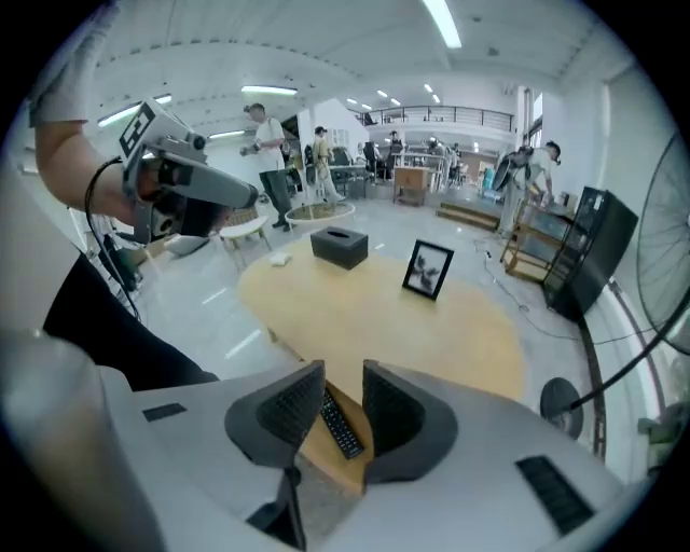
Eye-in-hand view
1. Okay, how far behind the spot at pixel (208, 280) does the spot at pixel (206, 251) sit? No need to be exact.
About 59 cm
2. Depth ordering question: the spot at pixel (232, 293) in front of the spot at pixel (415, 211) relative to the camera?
Yes
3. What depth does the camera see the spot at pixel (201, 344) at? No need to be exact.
About 84 cm
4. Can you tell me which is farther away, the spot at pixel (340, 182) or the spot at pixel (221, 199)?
The spot at pixel (340, 182)
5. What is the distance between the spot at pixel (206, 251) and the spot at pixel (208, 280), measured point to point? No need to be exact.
About 98 cm
